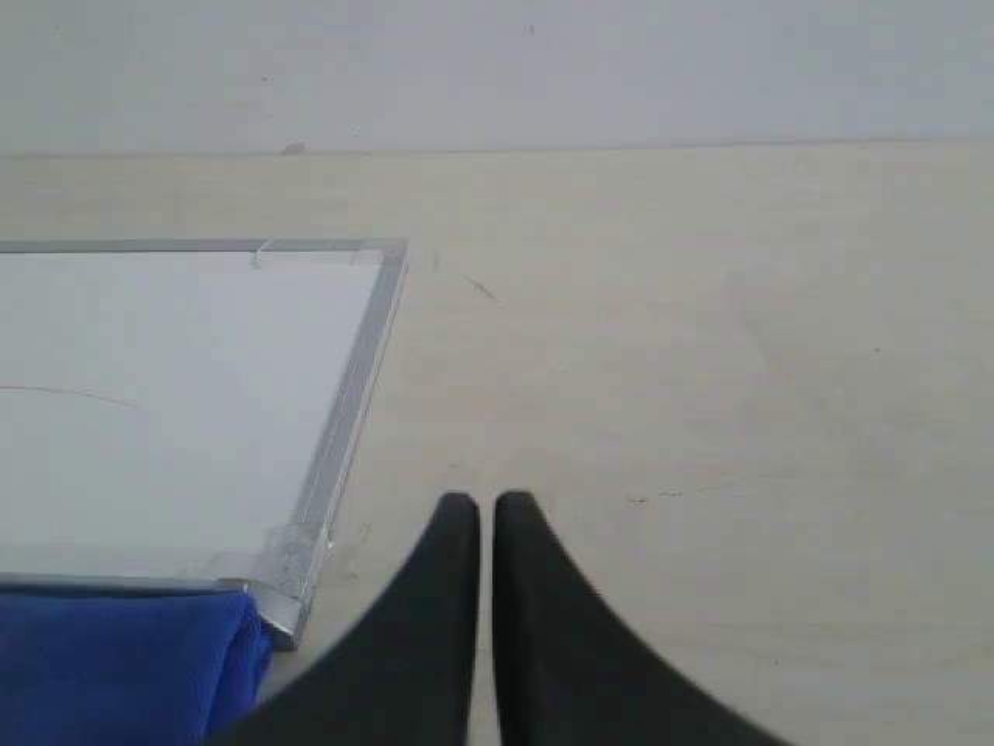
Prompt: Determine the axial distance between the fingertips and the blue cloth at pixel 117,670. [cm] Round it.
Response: approx. 9cm

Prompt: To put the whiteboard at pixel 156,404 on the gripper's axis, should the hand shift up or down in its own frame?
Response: down

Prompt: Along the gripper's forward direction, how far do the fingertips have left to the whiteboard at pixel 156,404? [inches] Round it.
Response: approx. 11in

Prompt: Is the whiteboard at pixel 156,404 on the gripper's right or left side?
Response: left

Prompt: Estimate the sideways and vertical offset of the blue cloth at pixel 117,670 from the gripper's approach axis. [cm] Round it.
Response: left 12cm, down 11cm

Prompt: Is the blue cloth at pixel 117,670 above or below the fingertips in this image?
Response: below

